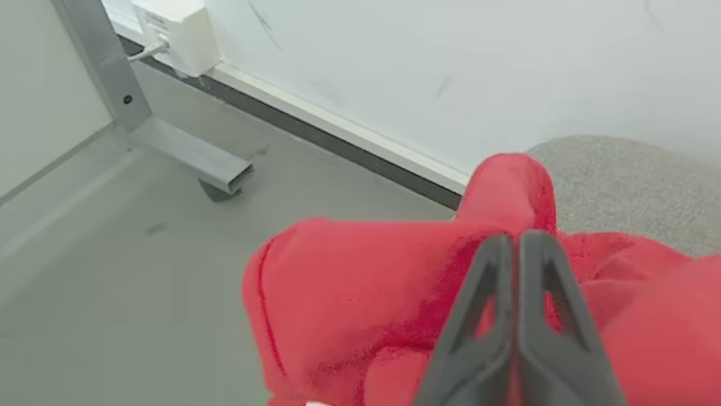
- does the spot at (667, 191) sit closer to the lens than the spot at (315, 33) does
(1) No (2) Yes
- 2
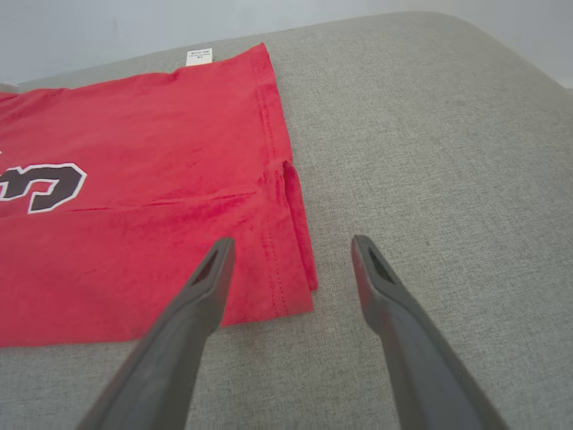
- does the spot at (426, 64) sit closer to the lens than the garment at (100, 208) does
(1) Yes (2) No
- 2
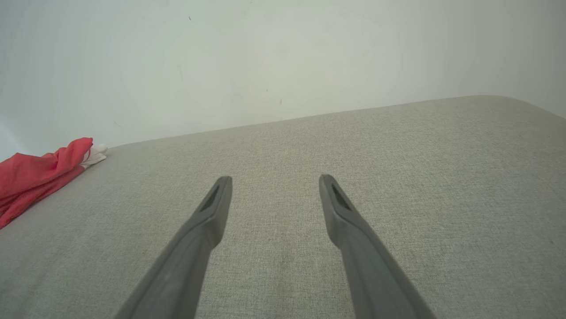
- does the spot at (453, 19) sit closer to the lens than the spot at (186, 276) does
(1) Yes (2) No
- 2
